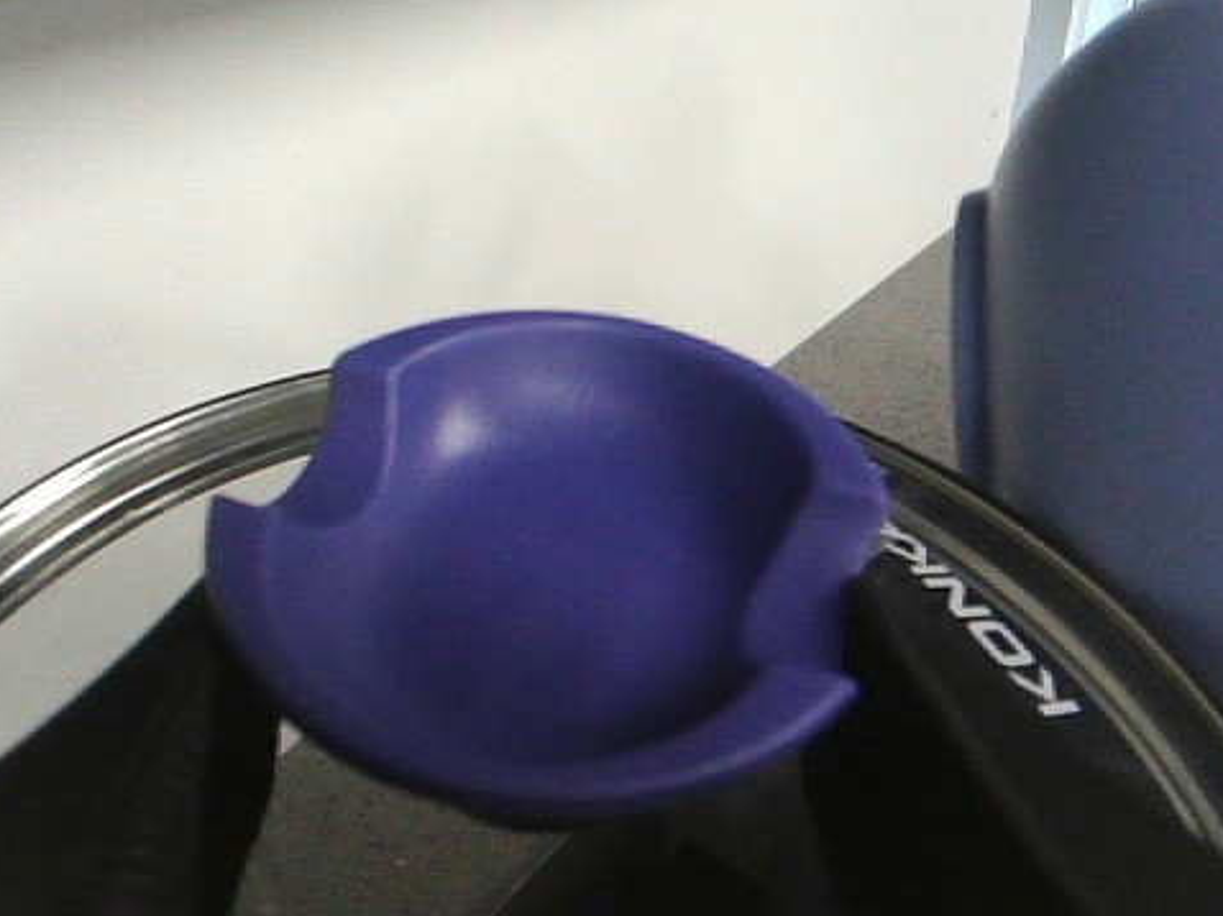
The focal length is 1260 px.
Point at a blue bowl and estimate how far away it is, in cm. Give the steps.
Pixel: (561, 553)
Edge pixels: (215, 506), (840, 617)
Size in the image = √((840 - 215)² + (617 - 506)²) = 635 px
True size ≈ 5.5 cm
Depth = focal length × true size / size in the image = 1260 × 5.5 / 635 = 10.9 cm
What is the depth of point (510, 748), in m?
0.10
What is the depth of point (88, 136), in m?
0.32
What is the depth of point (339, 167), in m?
0.39
